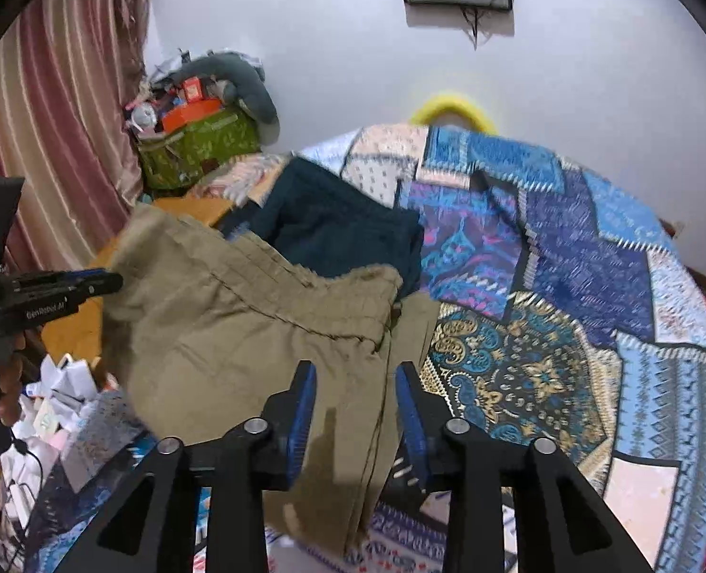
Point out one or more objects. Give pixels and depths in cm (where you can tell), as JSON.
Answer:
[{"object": "patchwork quilt", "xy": [576, 280], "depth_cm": 28.8}, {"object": "curtain", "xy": [63, 104]}, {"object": "dark teal garment", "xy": [334, 228], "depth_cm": 30.7}]

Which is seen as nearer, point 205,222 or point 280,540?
point 280,540

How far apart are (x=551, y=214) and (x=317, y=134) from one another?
125.5 cm

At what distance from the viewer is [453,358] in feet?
0.617

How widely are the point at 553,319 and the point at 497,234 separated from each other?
0.185 m

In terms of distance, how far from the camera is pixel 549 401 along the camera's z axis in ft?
0.525

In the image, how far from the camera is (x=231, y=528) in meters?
0.040

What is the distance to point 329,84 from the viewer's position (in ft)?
3.603

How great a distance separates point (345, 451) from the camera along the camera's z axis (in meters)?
0.138

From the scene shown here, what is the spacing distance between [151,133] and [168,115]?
0.197m

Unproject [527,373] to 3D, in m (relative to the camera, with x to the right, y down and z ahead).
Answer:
(0.123, 0.060, 0.174)

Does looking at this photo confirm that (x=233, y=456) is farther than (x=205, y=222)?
No

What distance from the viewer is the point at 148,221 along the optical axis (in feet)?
0.782

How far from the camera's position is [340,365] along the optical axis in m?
0.179

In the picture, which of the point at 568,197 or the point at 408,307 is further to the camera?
the point at 568,197

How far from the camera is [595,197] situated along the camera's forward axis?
1.069 ft

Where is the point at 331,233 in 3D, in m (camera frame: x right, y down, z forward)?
(-0.023, -0.056, 0.305)

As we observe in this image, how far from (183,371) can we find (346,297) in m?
0.134
